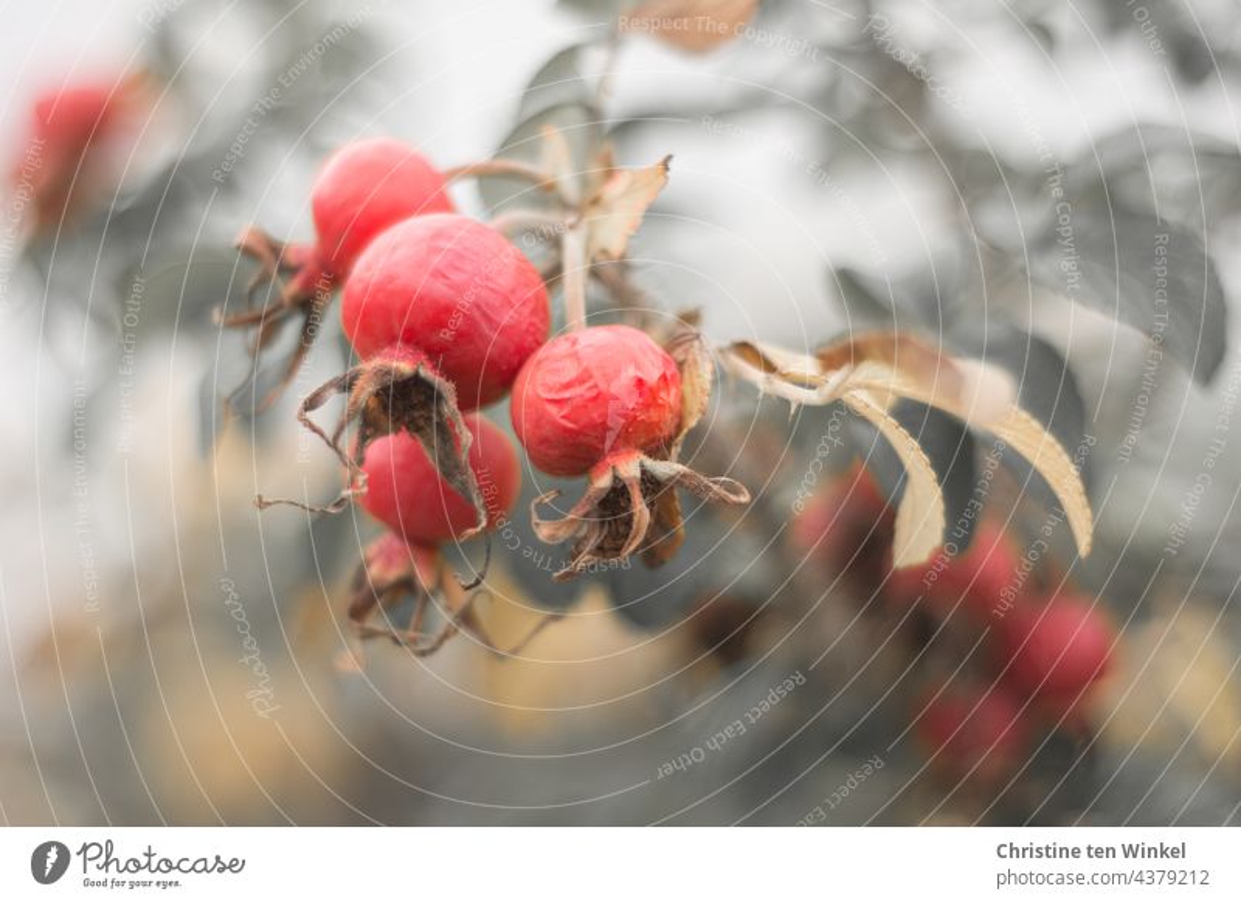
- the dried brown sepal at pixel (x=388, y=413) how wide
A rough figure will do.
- 18 mm
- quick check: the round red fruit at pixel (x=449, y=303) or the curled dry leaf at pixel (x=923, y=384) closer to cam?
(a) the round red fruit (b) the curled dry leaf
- (a)
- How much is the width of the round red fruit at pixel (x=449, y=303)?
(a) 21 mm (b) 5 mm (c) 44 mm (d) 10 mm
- (a)
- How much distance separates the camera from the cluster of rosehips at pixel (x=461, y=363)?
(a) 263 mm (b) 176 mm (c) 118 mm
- (b)
